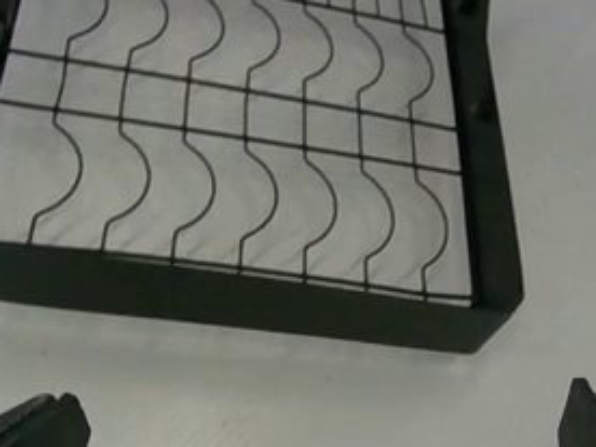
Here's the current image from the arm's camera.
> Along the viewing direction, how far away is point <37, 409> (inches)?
5.2 in
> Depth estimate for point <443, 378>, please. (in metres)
0.469 m
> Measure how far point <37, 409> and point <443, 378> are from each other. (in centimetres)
36.4 cm
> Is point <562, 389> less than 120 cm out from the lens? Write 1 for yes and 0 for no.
1
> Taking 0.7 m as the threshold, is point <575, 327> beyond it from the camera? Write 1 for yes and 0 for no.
0
